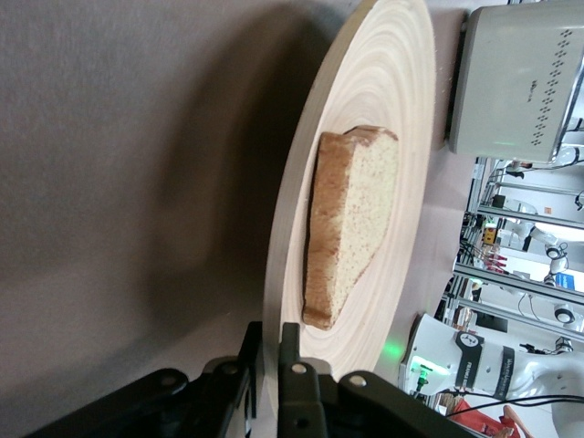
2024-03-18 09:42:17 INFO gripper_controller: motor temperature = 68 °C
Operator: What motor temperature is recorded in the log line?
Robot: The recorded motor temperature is 68 °C.
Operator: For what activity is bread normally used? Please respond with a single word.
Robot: Eating
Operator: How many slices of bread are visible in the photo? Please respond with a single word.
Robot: One
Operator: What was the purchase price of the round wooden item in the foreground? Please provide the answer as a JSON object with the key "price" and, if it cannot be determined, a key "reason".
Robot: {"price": null, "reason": "The purchase price cannot be determined from the photo."}
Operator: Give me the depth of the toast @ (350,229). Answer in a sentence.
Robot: By my estimate, the toast @ (350,229) is 18.8 cm from the camera.
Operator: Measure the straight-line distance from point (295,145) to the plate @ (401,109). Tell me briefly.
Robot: The distance from point (295,145) to the plate @ (401,109) is 16.5 cm.
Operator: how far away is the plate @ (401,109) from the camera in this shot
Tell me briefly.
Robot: The plate @ (401,109) is at a depth of 27.1 cm.
